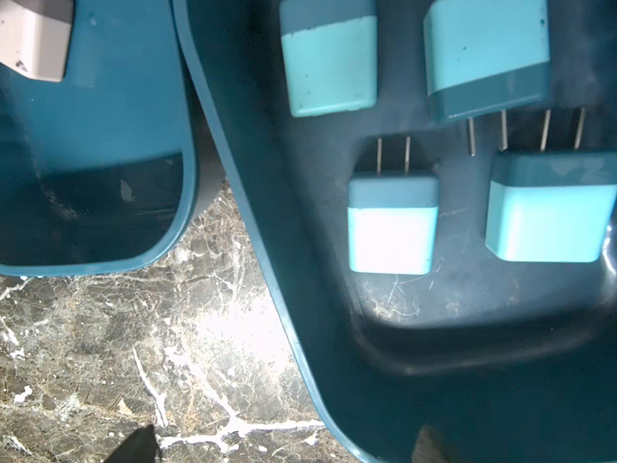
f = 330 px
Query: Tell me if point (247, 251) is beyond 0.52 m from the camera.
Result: no
